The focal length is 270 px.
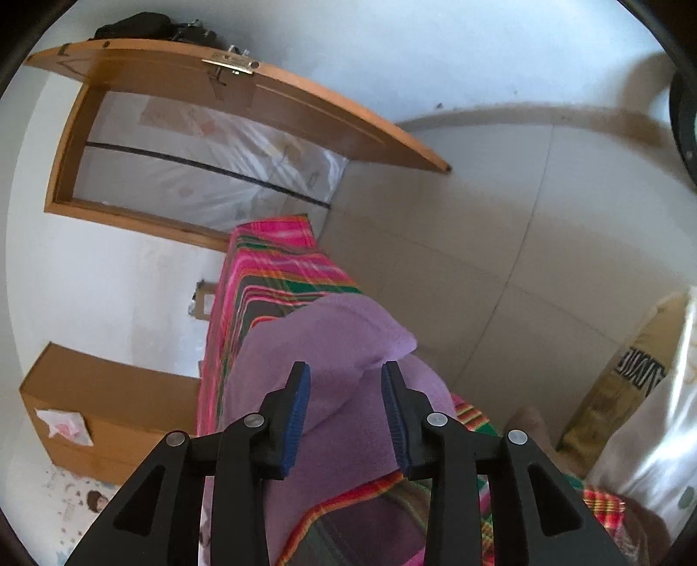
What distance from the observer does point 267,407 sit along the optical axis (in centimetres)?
8.8

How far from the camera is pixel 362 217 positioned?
4.880 feet

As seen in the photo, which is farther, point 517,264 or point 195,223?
point 195,223

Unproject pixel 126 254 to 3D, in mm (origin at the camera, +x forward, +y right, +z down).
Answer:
(1168, -1307, -265)

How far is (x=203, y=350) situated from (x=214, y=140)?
1.415 m

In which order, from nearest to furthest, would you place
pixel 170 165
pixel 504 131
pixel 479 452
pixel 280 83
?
1. pixel 479 452
2. pixel 280 83
3. pixel 504 131
4. pixel 170 165

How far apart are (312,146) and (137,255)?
4.509ft

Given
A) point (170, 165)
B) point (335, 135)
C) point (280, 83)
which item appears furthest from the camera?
point (170, 165)

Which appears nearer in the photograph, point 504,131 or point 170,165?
point 504,131

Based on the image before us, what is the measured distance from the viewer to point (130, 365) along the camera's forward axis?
4.558 ft

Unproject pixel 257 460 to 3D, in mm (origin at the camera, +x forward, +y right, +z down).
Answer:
(65, -26, 47)

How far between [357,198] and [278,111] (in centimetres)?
72.9

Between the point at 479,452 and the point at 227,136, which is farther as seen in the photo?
the point at 227,136

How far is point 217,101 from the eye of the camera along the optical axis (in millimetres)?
1011

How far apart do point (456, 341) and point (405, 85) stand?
3.326 ft

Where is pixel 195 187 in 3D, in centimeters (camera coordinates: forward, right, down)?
(145.4, -100.3, -73.5)

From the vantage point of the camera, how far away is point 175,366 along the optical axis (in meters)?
1.570

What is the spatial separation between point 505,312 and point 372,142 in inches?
34.26

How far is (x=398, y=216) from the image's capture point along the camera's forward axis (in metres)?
1.207

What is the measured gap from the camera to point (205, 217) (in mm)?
1561

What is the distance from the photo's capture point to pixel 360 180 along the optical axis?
1.565 m

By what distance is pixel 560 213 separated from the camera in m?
0.560

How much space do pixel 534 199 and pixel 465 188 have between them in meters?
0.302
